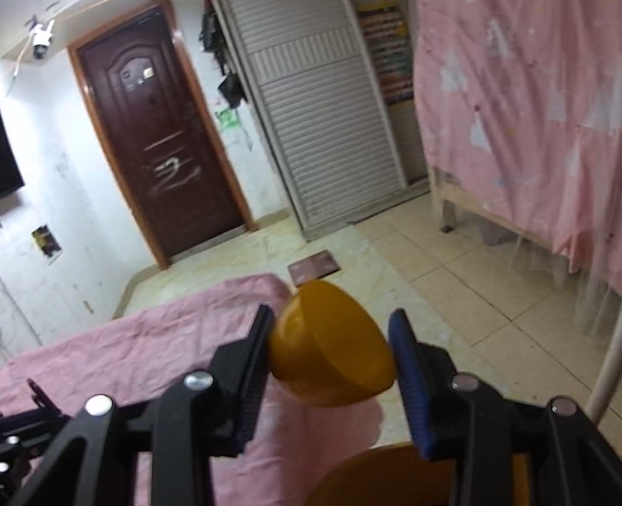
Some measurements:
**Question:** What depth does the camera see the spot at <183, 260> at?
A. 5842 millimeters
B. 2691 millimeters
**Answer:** B. 2691 millimeters

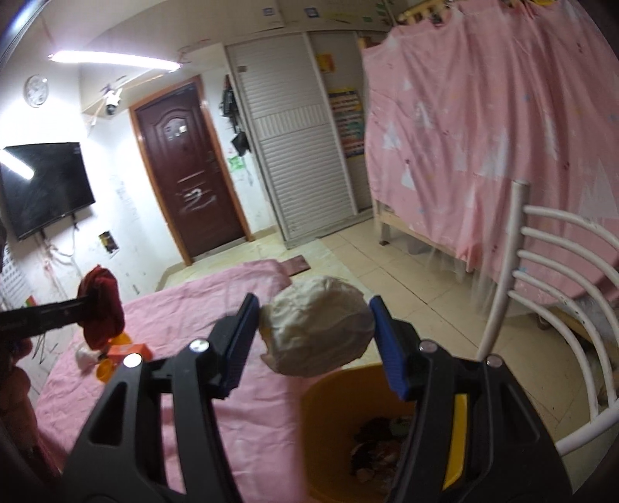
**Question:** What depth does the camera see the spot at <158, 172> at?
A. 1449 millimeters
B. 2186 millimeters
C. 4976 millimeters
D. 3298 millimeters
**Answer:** B. 2186 millimeters

